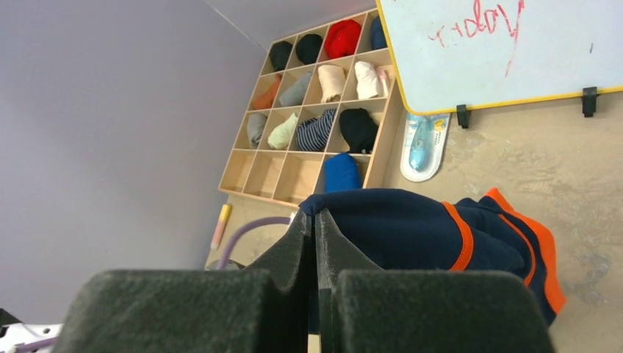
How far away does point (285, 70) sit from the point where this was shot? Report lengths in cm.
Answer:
It's roughly 80 cm from the lens.
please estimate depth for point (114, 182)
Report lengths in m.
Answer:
Somewhere near 0.71 m.
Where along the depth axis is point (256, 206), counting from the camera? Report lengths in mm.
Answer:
771 mm.
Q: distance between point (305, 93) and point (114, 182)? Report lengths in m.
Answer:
roughly 0.47 m
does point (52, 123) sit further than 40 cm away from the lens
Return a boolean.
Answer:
True
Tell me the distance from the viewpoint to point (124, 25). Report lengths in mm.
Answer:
701 mm from the camera.
